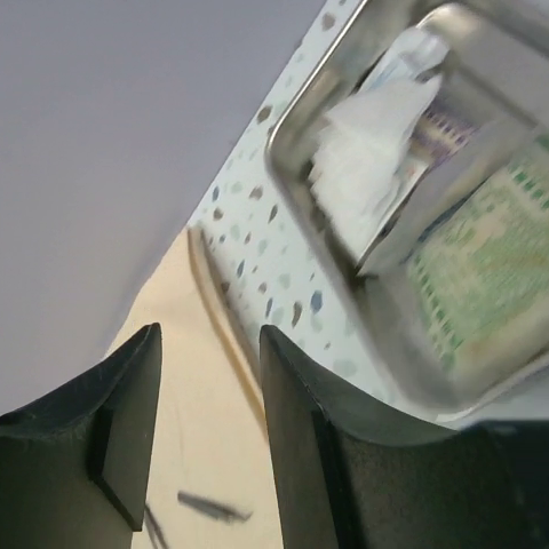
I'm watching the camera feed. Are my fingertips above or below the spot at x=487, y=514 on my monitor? above
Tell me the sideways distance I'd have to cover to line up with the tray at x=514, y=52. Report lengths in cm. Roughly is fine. 17 to the right
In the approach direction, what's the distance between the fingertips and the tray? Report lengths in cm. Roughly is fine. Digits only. 17
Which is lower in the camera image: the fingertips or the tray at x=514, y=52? the fingertips
